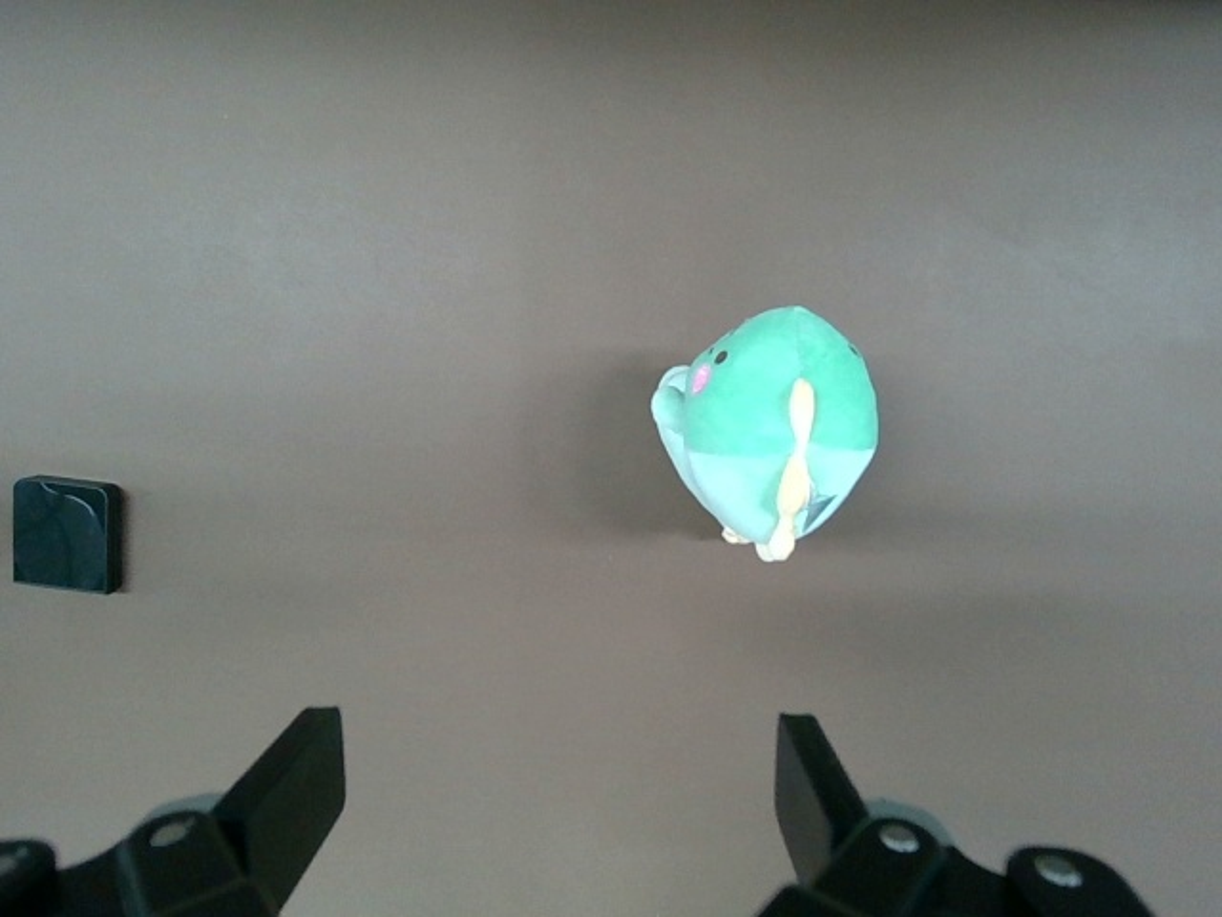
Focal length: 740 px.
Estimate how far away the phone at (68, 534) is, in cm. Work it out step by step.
Real size ≈ 8.4 cm
Endpoints: (68, 480), (68, 589)
Apparent size = 589 − 480 = 109 px
Depth = focal length × real size ÷ apparent size = 740 × 8.4 ÷ 109 = 57.0 cm
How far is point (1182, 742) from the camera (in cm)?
56.3
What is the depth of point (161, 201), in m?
0.53
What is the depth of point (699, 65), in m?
0.51
